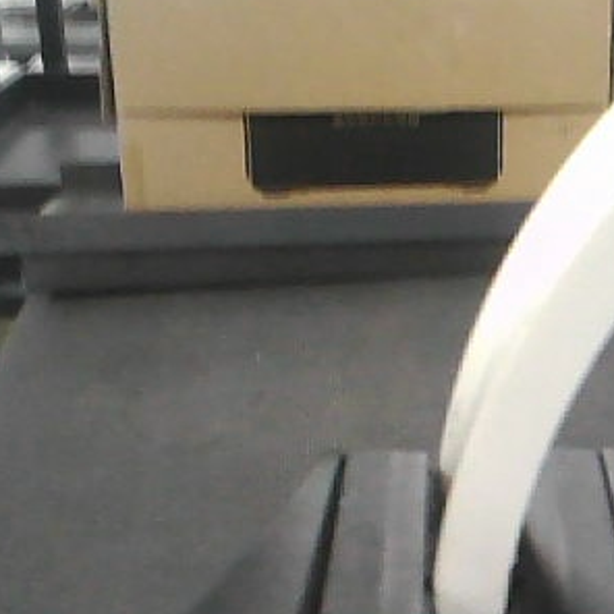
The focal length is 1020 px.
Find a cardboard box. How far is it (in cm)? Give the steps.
Pixel: (210, 42)
Edges: (110, 40), (610, 40)
Size in pixels = 610 - 110 = 500 px
True size ≈ 44.2 cm
Distance from the camera = focal length · true size / size in pixels = 1020 · 44.2 / 500 = 90.2 cm
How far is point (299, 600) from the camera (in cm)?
8.0
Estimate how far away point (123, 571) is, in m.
0.589
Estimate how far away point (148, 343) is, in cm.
84.3
